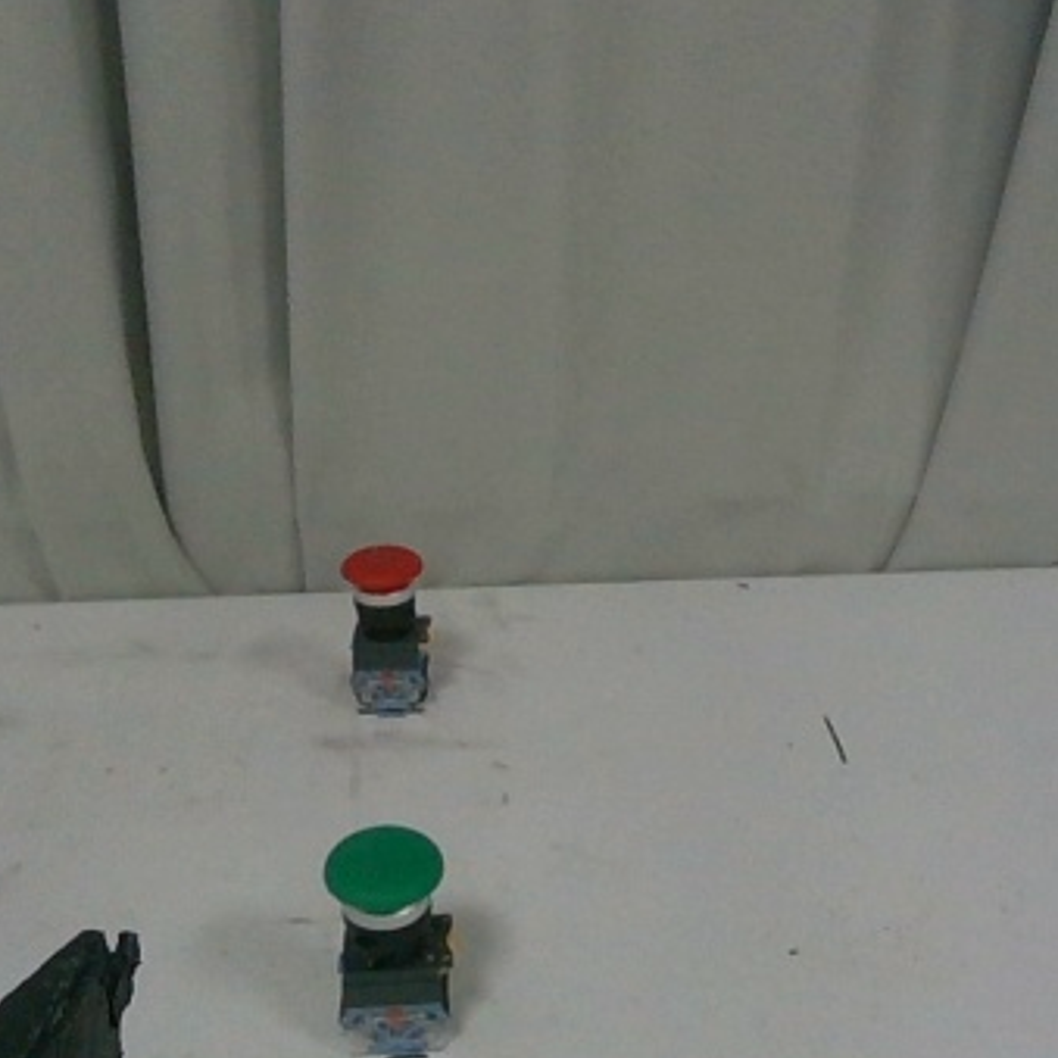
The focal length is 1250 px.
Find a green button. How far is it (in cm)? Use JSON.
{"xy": [385, 869], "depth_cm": 39.8}
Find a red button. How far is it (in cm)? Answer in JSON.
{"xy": [385, 566], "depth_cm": 58.2}
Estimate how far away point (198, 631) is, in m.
0.682
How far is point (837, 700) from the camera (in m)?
0.608
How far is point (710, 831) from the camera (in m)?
0.523
